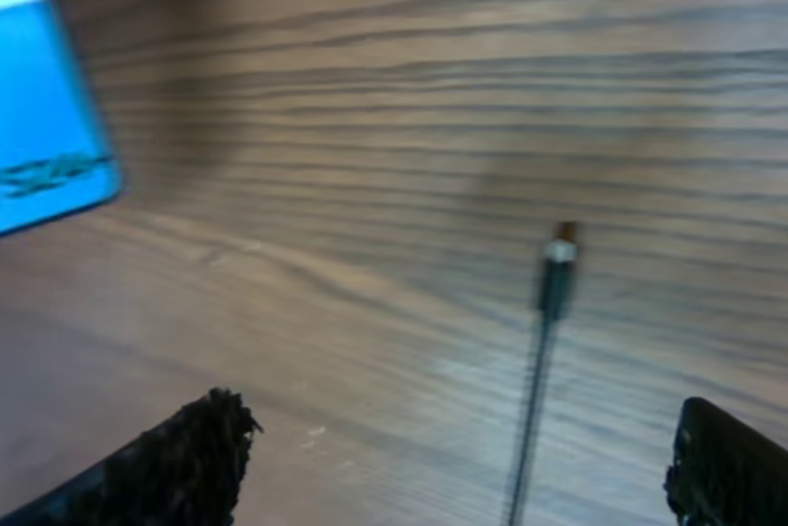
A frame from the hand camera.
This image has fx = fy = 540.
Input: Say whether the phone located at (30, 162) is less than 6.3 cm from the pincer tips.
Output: Nope
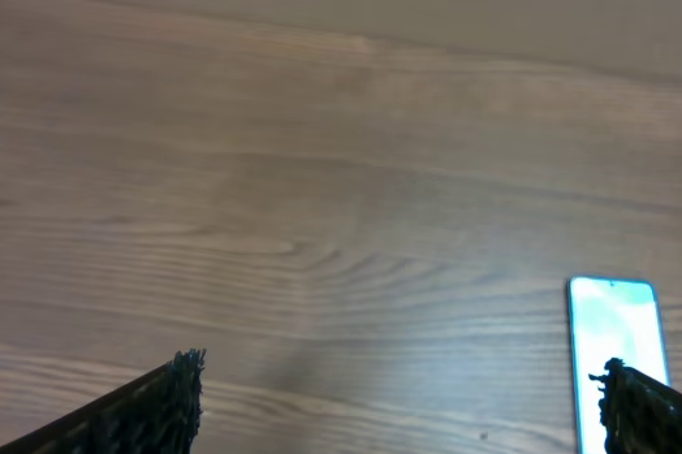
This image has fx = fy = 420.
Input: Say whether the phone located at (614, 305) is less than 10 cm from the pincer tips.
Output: Nope
